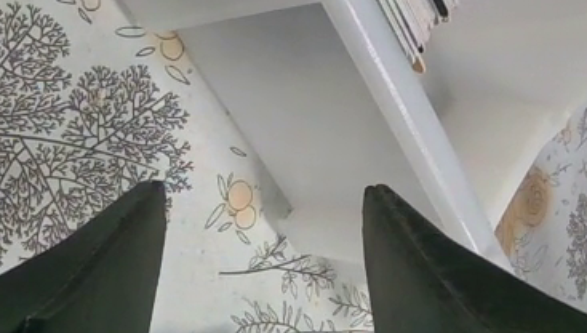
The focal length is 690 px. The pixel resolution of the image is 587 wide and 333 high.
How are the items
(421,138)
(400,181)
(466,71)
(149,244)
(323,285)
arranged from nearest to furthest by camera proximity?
(149,244) → (421,138) → (400,181) → (323,285) → (466,71)

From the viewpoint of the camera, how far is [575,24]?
0.775ft

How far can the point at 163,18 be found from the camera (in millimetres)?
180

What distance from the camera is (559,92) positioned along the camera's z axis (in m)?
0.257

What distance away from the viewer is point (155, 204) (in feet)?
0.463

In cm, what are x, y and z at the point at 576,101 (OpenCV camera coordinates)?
(10.5, -2.4, 25.6)

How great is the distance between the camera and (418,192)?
0.176 m

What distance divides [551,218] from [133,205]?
294 millimetres

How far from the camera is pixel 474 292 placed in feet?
0.291

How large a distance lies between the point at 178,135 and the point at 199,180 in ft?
0.051

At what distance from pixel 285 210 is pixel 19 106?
3.85 inches

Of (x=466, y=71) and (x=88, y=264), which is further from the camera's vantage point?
(x=466, y=71)

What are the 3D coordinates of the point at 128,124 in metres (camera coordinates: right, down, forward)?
(-0.047, -0.012, 0.194)

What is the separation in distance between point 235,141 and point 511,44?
114mm

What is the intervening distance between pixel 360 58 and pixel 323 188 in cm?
6.8

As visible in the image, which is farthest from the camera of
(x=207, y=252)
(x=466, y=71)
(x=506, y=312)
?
(x=466, y=71)

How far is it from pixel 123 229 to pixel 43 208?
0.076 m

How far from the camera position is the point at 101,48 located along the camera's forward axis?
18.7cm

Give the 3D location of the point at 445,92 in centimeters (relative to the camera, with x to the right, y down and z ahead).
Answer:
(6.4, -3.2, 28.9)

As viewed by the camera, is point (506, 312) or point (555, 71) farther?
point (555, 71)

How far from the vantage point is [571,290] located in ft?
1.272

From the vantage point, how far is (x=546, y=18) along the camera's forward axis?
9.52 inches
